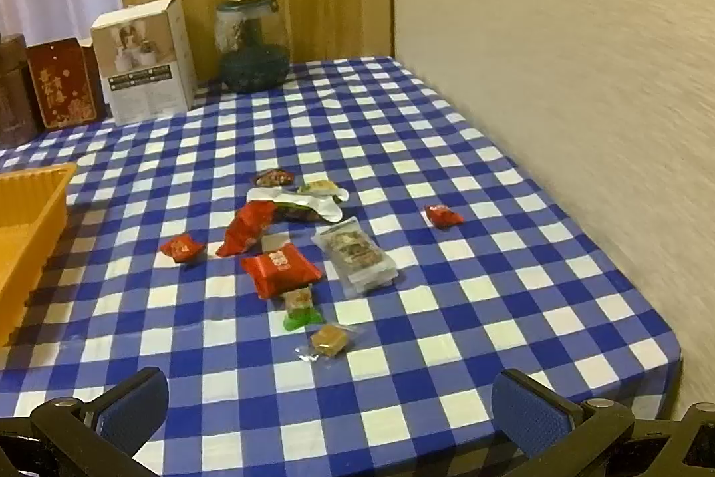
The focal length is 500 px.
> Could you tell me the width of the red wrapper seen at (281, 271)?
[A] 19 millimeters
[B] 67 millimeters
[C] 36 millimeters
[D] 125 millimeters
C
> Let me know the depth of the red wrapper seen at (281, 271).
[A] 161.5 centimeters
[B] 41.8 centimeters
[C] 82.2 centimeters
B
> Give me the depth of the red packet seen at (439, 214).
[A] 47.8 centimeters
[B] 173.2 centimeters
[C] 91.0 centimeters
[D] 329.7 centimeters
A
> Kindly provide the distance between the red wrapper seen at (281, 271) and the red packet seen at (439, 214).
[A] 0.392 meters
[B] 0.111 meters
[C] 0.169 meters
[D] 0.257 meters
C
